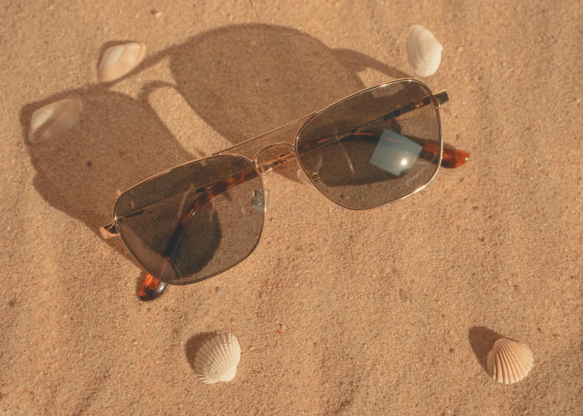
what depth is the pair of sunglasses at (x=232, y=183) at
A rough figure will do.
In camera coordinates, the pair of sunglasses at (x=232, y=183) has a depth of 199 mm.
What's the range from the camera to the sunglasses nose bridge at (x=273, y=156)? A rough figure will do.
The distance from the camera to the sunglasses nose bridge at (x=273, y=156) is 214 mm.
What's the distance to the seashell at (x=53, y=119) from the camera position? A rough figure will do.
Relative to the camera, the seashell at (x=53, y=119) sits at a depth of 205 mm.
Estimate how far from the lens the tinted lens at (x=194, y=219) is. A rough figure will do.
From the viewpoint of this photo, the tinted lens at (x=194, y=219) is 198 mm away.
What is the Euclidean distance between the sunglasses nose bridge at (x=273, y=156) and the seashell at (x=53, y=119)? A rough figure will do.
The distance separating the sunglasses nose bridge at (x=273, y=156) and the seashell at (x=53, y=119) is roughly 88 mm.
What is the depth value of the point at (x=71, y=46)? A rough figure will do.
The depth of the point at (x=71, y=46) is 212 mm.
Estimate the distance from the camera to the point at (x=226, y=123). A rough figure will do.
The estimated depth of the point at (x=226, y=123) from the camera is 213 mm.
